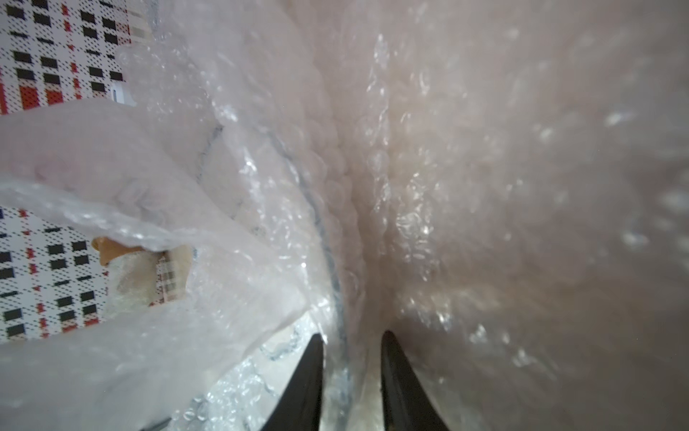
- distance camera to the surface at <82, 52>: 0.542 m
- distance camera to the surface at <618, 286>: 0.051 m
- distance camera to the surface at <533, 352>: 0.063 m
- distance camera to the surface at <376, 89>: 0.085 m
